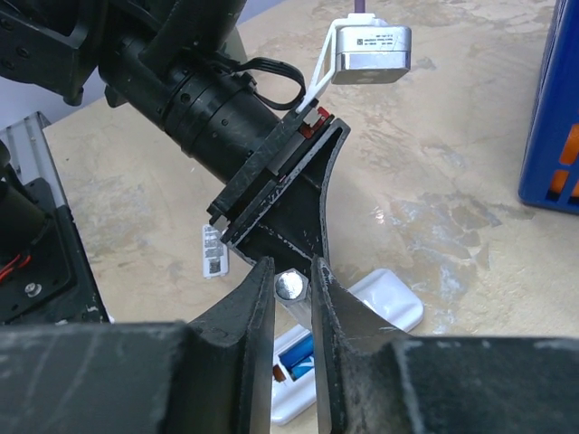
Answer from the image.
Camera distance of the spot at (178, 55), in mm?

194 mm

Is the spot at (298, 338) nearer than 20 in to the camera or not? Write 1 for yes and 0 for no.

1

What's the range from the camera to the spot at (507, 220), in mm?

290 mm

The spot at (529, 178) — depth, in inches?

10.6 in

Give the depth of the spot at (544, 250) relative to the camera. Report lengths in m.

0.269 m

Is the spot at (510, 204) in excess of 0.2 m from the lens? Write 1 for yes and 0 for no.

1

